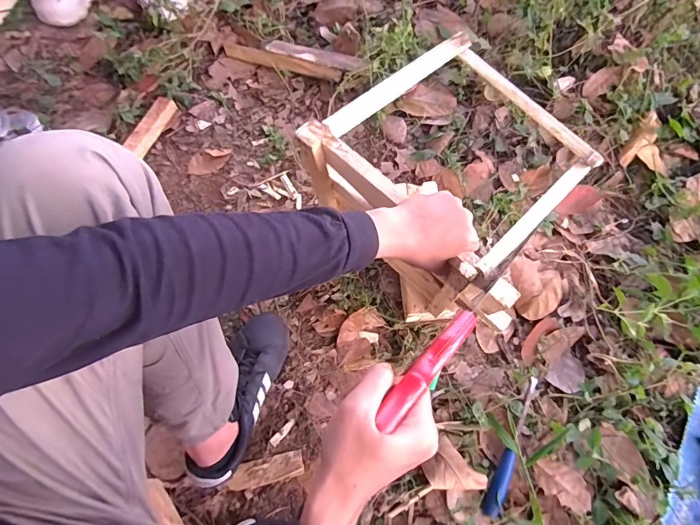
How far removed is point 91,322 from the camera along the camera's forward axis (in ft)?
0.899

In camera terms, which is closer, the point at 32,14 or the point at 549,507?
the point at 549,507

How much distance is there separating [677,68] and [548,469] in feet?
2.999

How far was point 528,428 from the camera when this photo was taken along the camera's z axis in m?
0.657

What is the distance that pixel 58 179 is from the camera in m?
0.341

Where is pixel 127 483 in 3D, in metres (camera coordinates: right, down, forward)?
(-0.225, 0.225, 0.432)

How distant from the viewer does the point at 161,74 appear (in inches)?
35.56

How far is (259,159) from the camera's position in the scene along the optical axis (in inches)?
34.37

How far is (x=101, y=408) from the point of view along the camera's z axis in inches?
15.78

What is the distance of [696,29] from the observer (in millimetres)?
950

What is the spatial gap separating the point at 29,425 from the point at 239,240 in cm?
23.7

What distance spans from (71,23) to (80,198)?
3.004 ft

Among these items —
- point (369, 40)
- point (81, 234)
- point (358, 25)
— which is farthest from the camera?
point (358, 25)

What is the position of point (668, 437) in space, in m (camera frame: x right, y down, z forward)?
(0.541, 0.297, 0.636)

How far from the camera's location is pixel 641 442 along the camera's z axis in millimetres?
613

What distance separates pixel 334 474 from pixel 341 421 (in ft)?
0.122

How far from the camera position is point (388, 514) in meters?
0.629

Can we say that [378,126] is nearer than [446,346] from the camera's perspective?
No

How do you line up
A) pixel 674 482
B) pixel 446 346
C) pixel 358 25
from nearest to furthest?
1. pixel 446 346
2. pixel 674 482
3. pixel 358 25

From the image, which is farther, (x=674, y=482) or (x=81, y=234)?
(x=674, y=482)

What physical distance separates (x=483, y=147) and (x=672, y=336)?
500mm

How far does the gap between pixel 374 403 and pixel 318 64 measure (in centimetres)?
79.4

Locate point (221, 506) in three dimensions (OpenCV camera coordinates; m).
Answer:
(-0.196, 0.379, 0.645)
